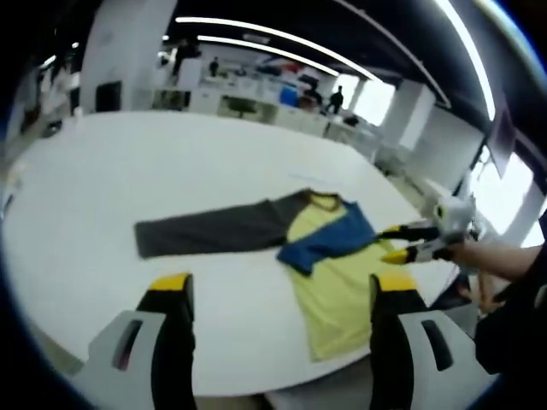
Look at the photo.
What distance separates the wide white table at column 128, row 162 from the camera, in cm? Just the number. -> 41.0
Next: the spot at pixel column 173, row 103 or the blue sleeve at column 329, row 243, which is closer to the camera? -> blue sleeve at column 329, row 243
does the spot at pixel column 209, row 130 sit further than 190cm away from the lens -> nope
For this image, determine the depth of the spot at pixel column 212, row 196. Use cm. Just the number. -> 42.5
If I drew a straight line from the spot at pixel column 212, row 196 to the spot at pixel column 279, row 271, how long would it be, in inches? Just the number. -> 9.4
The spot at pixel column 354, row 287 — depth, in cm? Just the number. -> 32.8
